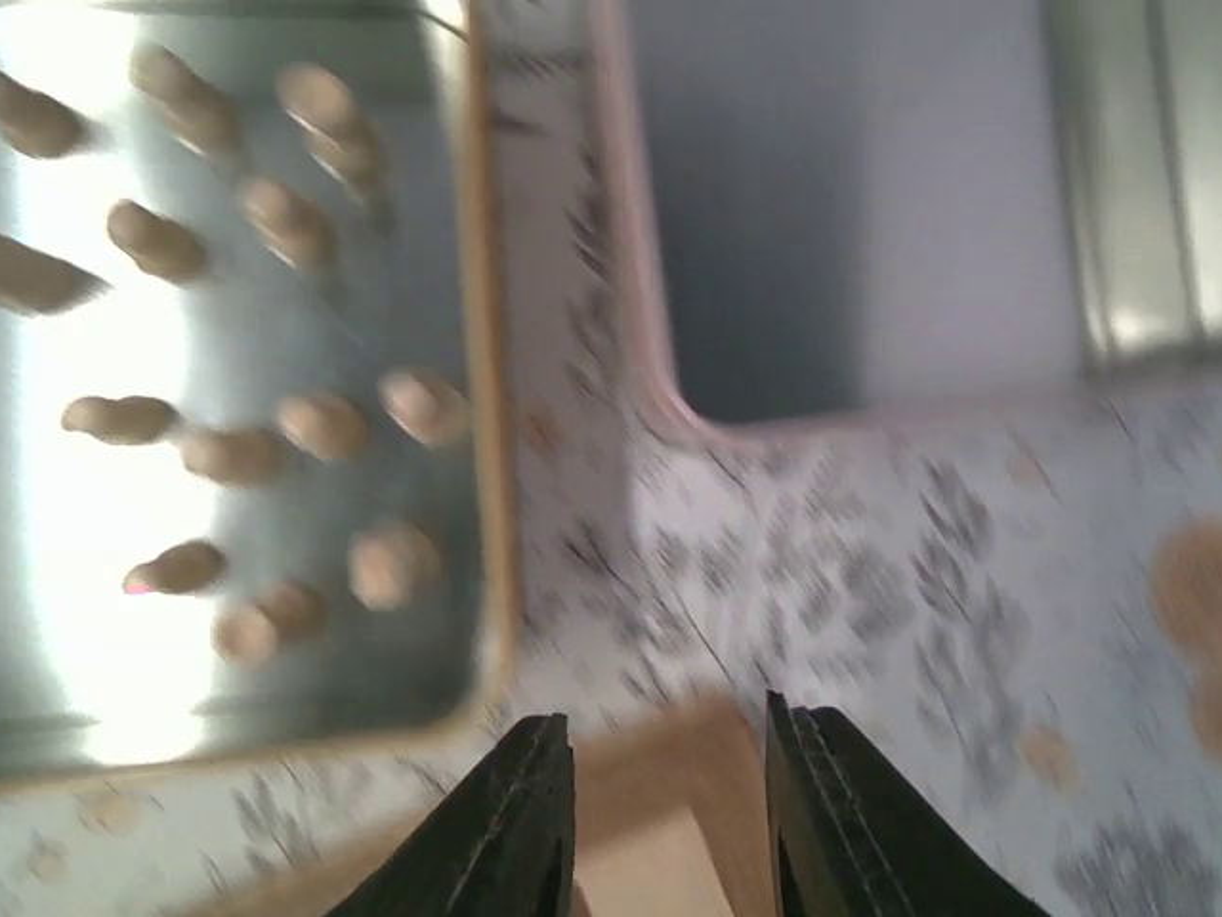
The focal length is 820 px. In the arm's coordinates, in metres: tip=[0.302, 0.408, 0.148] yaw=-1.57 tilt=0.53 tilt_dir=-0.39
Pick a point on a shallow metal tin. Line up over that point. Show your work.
Shallow metal tin: at (35, 677)
Going straight down, the gripper lands at: (591, 608)
Offset right in the image ≈ -0.140 m
Offset up in the image ≈ -0.013 m
Image right, in the arm's axes = (cos(yaw), sin(yaw)) = (cos(-1.57), sin(-1.57)) = (0.001, -1.000)
Image up, in the arm's axes = (-sin(yaw), cos(yaw)) = (1.000, 0.001)
Move = offset right × image right + offset up × image up = -0.140 × (0.001, -1.000) + (-0.013) × (1.000, 0.001) = (-0.013, 0.140) m
Target = tip + move = (0.302, 0.408) + (-0.013, 0.140) = (0.289, 0.548) m
Length of the move = √((-0.013)² + 0.140²) = 0.141 m
Lined up before the move (within 0.02 m)? 0.141 ≥ 0.02, so no
